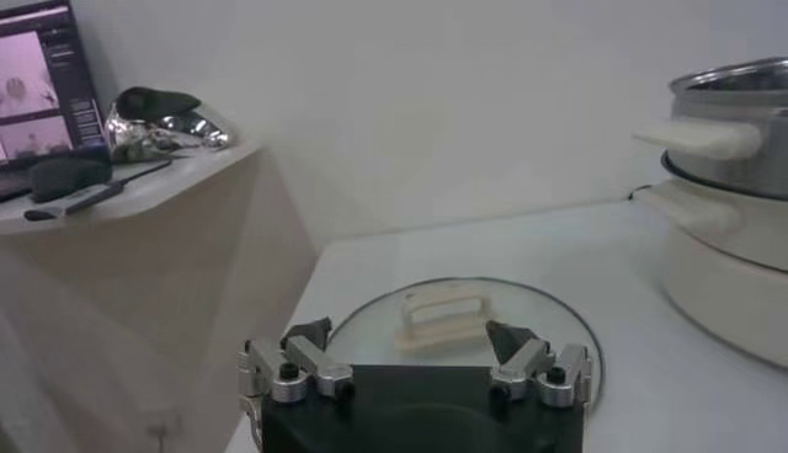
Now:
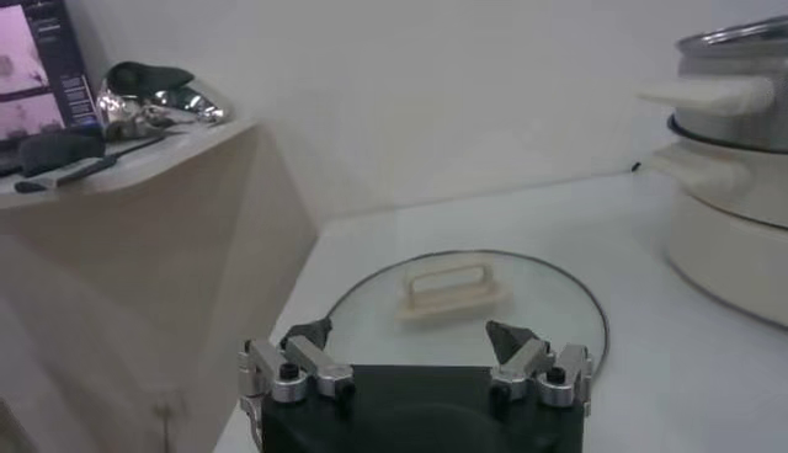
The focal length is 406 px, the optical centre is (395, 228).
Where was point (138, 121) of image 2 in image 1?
[144, 144]
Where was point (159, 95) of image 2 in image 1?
[166, 119]
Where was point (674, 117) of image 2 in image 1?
[667, 155]
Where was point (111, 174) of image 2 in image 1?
[119, 201]
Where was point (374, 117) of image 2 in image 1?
[376, 143]
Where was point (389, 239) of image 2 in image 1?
[389, 264]
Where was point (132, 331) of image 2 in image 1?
[130, 349]
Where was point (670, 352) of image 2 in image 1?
[665, 389]
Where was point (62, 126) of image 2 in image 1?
[70, 147]
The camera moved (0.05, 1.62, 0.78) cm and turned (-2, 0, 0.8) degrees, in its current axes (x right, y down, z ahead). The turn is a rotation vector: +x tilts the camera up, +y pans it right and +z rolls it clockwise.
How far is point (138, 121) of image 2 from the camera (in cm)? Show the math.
In image 1: (144, 144)
Lens distortion: small
Corrected for the turn = (144, 144) rotated by (2, 0, -0.8) degrees = (141, 133)
Parallax in y = 133 − 121 = 12 px
Pixels from centre = 133 − 228 = -95 px
Depth = (focal length × move down − pixels from centre × move ahead) ÷ parallax = (406 × 1.62 − (-95) × 0.78) ÷ 12 = (657.72 − (-74.1)) ÷ 12 = 731.82 ÷ 12 = 61.0 cm
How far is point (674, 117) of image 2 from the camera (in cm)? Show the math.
In image 1: (667, 155)
Lens distortion: small
Corrected for the turn = (667, 155) rotated by (2, 0, -0.8) degrees = (668, 136)
Parallax in y = 136 − 117 = 19 px
Pixels from centre = 136 − 228 = -92 px
Depth = (focal length × move down − pixels from centre × move ahead) ÷ parallax = (406 × 1.62 − (-92) × 0.78) ÷ 19 = (657.72 − (-71.76)) ÷ 19 = 729.48 ÷ 19 = 38.4 cm
